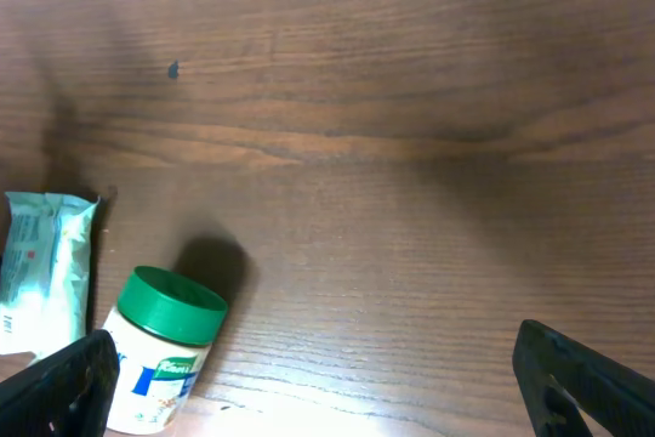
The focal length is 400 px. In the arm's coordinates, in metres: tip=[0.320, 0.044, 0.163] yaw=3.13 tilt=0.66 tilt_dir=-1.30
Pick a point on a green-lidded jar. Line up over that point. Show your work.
Green-lidded jar: at (160, 352)
Spot straight below the gripper: (364, 321)
Offset right in the picture ≈ -0.112 m
Offset up in the picture ≈ -0.016 m
Picture right, in the arm's axes = (cos(yaw), sin(yaw)) = (cos(3.13), sin(3.13)) = (-1.000, 0.012)
Picture up, in the arm's axes = (-sin(yaw), cos(yaw)) = (-0.012, -1.000)
Move = offset right × picture right + offset up × picture up = -0.112 × (-1.000, 0.012) + (-0.016) × (-0.012, -1.000) = (0.112, 0.015) m
New position = tip + move = (0.320, 0.044) + (0.112, 0.015) = (0.432, 0.059) m
Length of the move = √(0.112² + 0.015²) = 0.113 m
Already lined up (within 0.02 m)? 0.113 ≥ 0.02, so no
